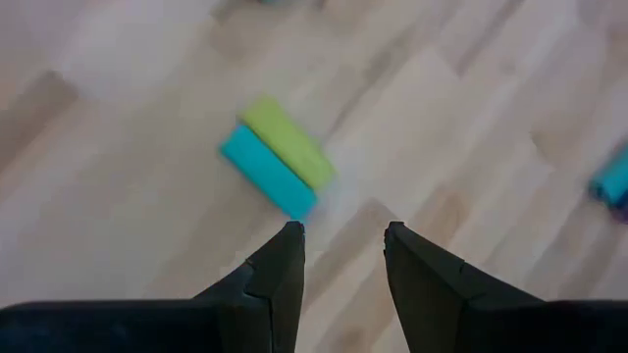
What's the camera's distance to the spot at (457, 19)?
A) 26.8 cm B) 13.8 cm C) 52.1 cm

A

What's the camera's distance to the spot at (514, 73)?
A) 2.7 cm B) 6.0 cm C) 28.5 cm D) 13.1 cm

C

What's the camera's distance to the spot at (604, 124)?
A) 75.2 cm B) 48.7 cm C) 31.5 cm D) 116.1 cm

C

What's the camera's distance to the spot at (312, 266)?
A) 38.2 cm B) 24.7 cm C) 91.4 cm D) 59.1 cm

B

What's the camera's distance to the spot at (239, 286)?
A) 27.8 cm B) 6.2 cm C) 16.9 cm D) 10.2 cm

B

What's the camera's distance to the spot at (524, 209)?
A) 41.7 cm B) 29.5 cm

B

